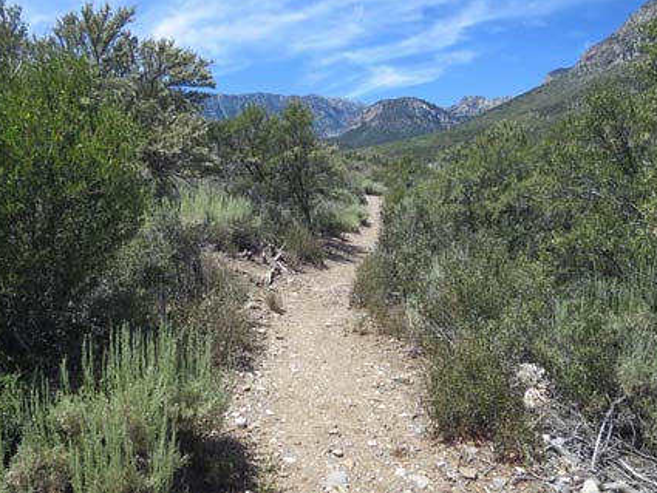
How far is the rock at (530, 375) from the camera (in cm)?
463.3
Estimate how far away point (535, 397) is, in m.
4.32
